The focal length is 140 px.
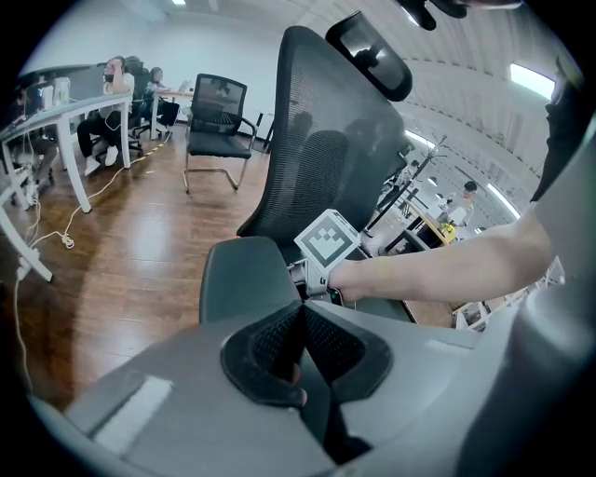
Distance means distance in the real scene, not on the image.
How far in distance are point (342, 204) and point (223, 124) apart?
1.361m

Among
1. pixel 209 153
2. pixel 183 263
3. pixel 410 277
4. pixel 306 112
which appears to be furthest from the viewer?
pixel 209 153

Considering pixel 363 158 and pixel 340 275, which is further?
pixel 363 158

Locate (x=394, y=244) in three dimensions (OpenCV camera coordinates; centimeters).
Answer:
(129.7, 12.7, 169.9)

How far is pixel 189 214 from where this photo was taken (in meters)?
0.873

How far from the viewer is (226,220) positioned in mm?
998

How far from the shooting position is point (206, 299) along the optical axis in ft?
0.273

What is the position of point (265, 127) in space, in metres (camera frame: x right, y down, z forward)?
(-0.682, -2.230, 2.442)

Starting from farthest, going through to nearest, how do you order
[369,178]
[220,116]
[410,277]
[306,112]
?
[220,116] > [369,178] > [306,112] > [410,277]

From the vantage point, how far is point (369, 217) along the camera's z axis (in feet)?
1.580

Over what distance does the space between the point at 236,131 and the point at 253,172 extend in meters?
0.624

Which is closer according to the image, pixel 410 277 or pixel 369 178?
pixel 410 277

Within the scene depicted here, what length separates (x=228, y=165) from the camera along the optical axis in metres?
1.542

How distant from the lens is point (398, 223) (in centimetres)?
293.8

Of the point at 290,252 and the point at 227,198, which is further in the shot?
the point at 227,198

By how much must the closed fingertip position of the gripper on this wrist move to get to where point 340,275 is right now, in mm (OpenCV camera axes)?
(50, 3, 80)

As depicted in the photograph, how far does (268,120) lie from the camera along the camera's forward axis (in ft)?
7.689

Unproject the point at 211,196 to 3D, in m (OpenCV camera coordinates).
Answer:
(-0.764, -0.344, 1.096)

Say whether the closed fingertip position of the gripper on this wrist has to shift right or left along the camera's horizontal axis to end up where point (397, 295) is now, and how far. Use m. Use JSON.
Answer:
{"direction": "right", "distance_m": 0.135}

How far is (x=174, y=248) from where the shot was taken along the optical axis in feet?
2.209

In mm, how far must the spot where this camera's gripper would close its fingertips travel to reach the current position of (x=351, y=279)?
101

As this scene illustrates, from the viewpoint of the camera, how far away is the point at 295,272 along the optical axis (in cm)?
20.4

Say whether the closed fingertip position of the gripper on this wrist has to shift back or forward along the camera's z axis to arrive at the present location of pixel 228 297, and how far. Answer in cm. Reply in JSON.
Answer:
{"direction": "back", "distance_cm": 1.9}

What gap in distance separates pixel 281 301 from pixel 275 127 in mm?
285

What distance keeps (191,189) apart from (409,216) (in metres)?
4.133

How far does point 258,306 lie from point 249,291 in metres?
0.014

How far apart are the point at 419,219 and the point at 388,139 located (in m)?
1.582
